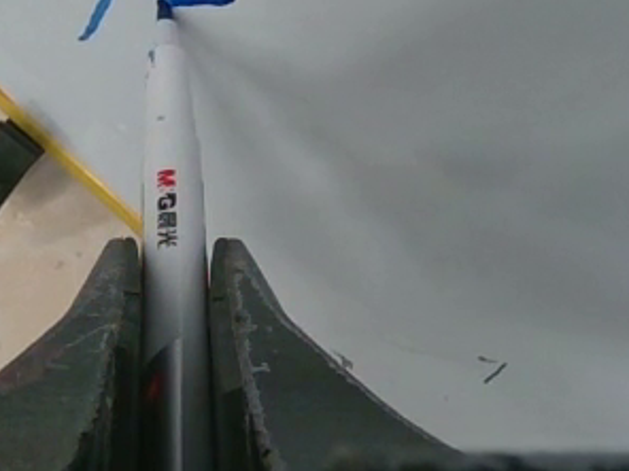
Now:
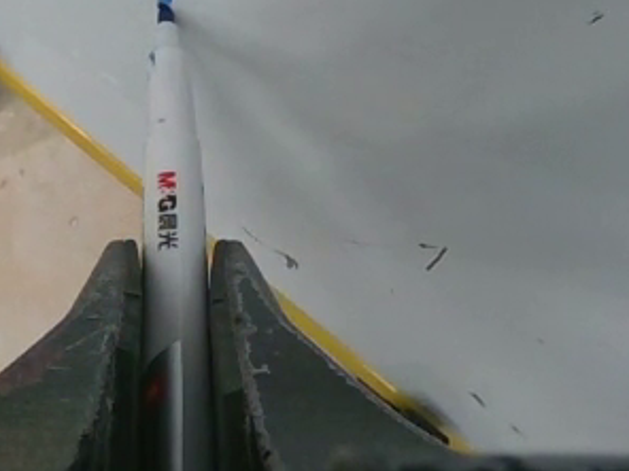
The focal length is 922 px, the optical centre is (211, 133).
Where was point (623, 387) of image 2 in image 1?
out of view
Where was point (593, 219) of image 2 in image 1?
out of view
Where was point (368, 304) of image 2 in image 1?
[422, 408]
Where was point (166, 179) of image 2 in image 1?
moved
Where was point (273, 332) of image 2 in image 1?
on the gripper
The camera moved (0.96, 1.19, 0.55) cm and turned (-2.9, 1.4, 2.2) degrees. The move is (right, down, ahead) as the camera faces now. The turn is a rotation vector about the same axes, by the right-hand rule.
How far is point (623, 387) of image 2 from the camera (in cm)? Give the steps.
Match in image 1: out of view, so can't triangulate
Depth ≈ 18.0 cm
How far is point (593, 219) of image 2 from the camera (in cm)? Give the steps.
Match in image 1: out of view, so can't triangulate
Depth ≈ 15.7 cm
